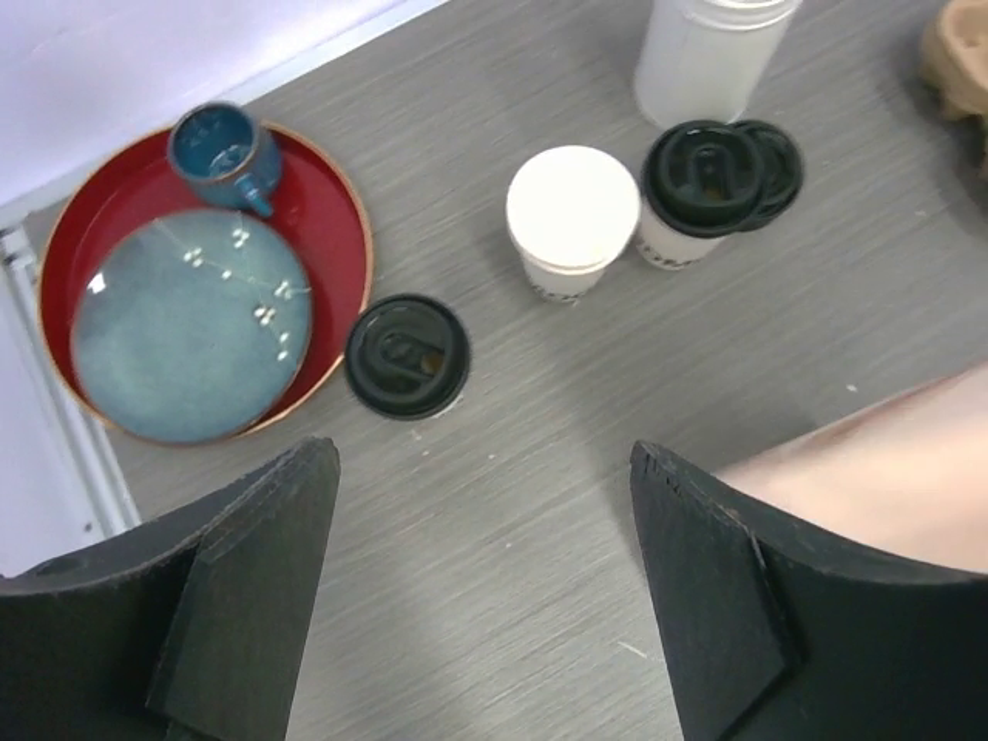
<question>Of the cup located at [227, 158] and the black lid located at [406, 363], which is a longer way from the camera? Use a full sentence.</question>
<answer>Depth comparison of the cup located at [227, 158] and the black lid located at [406, 363]: the farther is the cup.</answer>
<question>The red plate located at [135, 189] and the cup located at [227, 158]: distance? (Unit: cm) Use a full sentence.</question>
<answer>The Euclidean distance from the red plate located at [135, 189] to the cup located at [227, 158] measures 11cm.</answer>
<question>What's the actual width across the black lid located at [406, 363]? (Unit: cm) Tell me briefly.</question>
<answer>The black lid located at [406, 363] has a width of 8cm.</answer>
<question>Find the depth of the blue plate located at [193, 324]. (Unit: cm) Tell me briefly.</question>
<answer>The blue plate located at [193, 324] sits 53cm from the camera.</answer>
